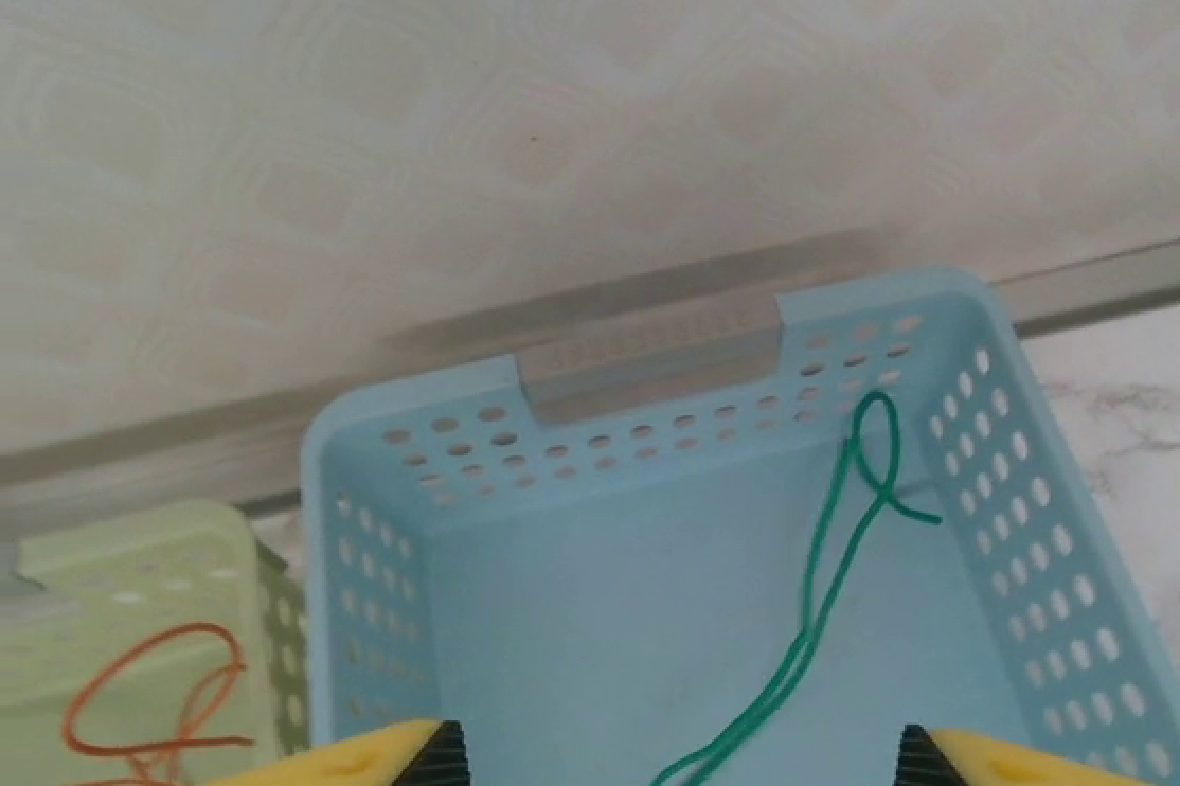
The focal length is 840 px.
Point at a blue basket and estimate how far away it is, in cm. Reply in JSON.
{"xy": [573, 587], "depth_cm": 29.7}
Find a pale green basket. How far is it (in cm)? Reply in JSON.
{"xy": [130, 577], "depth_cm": 24.3}
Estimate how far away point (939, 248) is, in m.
0.337
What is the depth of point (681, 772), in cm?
27.3
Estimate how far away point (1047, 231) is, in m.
0.343
